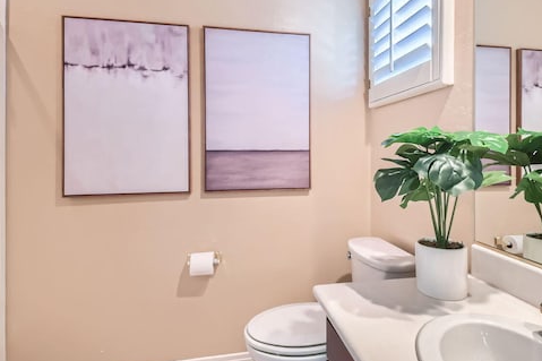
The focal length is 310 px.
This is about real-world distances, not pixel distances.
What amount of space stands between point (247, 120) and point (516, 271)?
136 cm

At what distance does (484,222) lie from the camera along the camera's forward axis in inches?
44.0

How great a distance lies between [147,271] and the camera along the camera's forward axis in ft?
5.84

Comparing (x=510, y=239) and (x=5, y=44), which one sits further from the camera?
(x=5, y=44)

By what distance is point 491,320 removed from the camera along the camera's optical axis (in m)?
0.82

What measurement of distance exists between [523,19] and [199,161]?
1.54 m

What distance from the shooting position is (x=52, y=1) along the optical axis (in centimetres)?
160

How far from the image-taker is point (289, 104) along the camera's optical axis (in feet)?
5.85

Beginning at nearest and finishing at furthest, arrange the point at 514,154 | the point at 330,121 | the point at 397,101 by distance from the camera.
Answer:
1. the point at 514,154
2. the point at 397,101
3. the point at 330,121

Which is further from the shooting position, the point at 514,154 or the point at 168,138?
the point at 168,138

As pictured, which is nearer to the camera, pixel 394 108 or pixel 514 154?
pixel 514 154

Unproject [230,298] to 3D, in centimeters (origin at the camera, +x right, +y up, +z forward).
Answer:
(-22, -66, 185)

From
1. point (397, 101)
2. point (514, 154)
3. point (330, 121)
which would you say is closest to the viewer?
point (514, 154)

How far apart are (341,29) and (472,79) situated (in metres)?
0.96

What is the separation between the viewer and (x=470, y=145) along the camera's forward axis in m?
0.84

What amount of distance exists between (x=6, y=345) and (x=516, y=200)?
7.80ft

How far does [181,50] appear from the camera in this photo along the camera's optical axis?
1683 mm

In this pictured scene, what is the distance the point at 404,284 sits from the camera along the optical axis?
1.11 meters

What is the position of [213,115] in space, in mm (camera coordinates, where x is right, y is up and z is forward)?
(-315, 363, 1723)

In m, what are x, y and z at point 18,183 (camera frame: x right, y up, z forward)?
(-1.27, -0.01, 1.66)

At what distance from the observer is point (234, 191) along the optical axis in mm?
1797

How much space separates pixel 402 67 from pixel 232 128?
0.94 metres

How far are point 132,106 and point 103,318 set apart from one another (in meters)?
1.13
